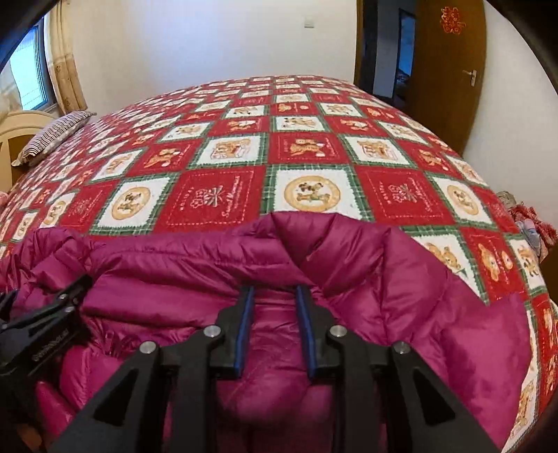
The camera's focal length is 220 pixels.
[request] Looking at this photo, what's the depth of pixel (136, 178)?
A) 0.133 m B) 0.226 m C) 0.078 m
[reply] B
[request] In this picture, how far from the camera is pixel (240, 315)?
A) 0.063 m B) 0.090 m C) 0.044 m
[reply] B
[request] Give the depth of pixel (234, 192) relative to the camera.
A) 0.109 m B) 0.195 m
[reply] B
